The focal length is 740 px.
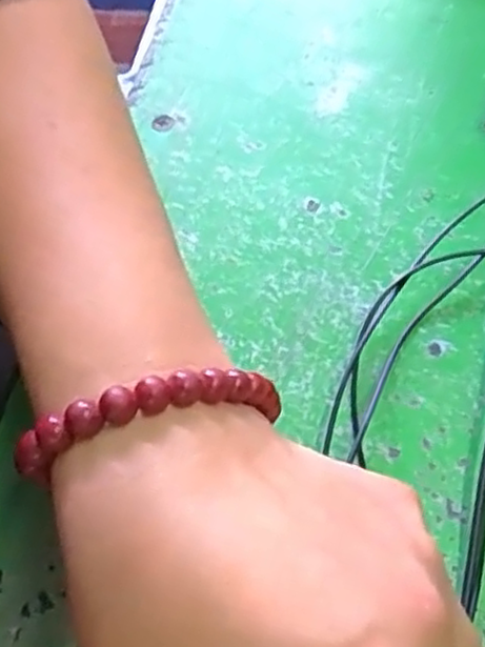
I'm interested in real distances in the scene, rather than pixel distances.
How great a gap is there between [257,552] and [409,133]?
210 millimetres

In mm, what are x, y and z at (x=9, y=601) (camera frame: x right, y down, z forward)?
(-68, 82, 224)

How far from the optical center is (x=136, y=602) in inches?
5.79

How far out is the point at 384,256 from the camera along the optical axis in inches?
10.75

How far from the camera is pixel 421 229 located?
0.276 m

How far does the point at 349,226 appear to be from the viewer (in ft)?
0.925

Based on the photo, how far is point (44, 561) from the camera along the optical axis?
229 mm

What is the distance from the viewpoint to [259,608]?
14.2 cm

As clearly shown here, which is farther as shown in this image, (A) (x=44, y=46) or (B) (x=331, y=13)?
(B) (x=331, y=13)

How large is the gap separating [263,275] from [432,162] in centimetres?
8.5

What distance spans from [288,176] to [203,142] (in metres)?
0.041

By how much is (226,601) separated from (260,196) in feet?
0.605

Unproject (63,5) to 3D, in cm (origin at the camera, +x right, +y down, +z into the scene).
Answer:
(-5.3, -9.5, 23.0)

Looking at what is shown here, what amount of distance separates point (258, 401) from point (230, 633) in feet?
0.193

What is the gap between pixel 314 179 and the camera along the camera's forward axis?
296 mm

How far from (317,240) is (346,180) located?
31 millimetres

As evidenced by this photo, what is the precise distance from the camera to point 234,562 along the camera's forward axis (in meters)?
0.147

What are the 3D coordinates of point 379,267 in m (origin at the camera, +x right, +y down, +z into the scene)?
(0.051, -0.020, 0.270)

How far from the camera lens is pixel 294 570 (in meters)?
0.149
